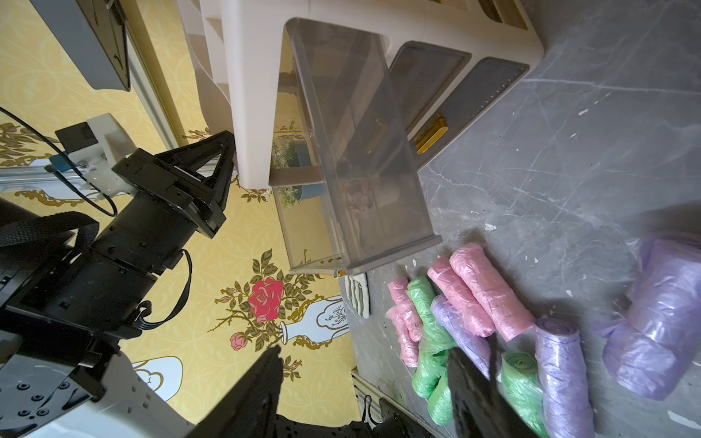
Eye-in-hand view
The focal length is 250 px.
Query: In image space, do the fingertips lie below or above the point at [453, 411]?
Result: The fingertips appear above the point at [453, 411] in the shot.
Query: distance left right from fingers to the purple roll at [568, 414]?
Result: That's 183 mm right.
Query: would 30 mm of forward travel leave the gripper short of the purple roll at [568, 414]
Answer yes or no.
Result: yes
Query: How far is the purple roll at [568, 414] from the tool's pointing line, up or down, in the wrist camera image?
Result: Jog 151 mm down.
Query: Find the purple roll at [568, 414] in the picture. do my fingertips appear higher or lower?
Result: The fingertips are higher in the picture.
